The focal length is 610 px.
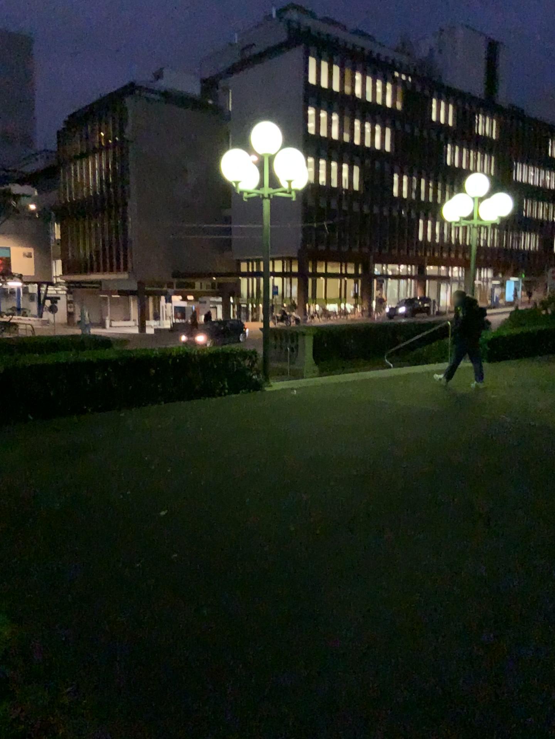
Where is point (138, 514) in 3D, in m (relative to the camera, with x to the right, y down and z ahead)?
(-0.98, 1.09, 4.39)

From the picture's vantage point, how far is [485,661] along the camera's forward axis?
2664 millimetres

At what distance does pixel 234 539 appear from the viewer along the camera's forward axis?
395cm

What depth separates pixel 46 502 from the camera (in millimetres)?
4609

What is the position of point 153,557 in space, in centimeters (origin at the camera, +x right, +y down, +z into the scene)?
(-74, 118, 369)

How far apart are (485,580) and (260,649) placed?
4.59ft

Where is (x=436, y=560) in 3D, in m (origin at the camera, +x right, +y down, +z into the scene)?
(0.95, 1.19, 3.66)

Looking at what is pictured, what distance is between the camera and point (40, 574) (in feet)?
11.4

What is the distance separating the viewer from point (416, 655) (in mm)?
2701

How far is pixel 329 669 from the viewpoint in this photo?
260 centimetres

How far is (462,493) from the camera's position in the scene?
16.0 feet

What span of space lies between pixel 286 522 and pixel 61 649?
6.00ft

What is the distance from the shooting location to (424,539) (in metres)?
3.96

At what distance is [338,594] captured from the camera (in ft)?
10.6
